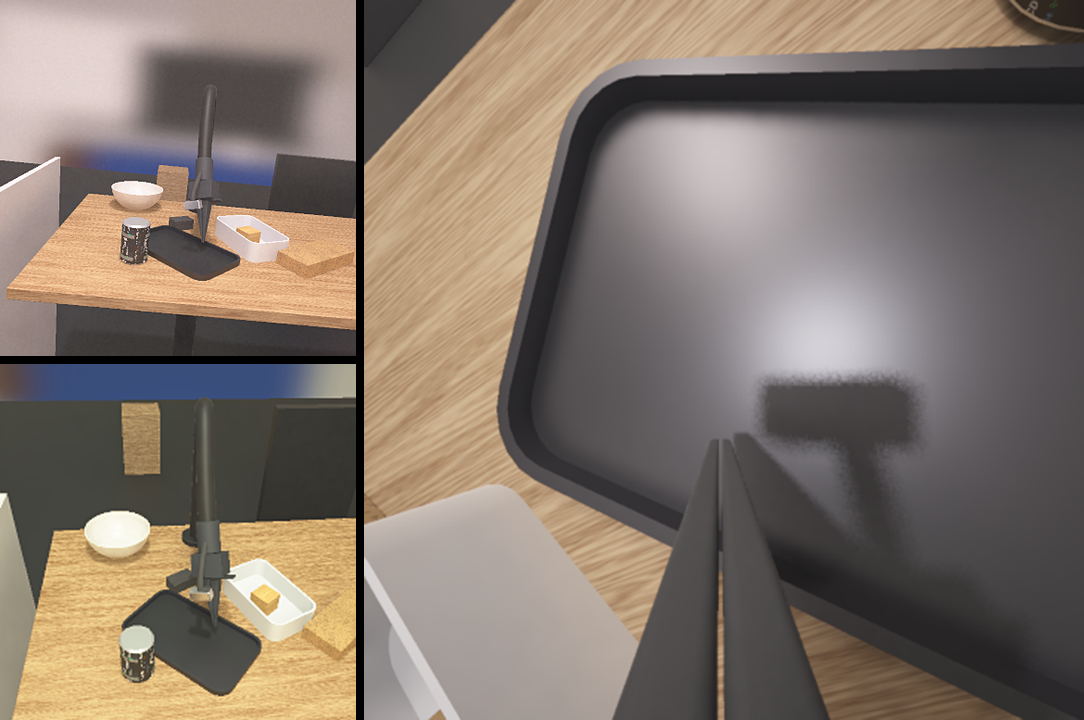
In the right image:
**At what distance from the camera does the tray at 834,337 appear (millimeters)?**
121

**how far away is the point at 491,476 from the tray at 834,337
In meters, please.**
0.19

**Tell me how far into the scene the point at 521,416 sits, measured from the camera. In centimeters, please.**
16

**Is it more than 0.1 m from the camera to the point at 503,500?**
yes

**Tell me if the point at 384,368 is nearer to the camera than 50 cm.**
yes

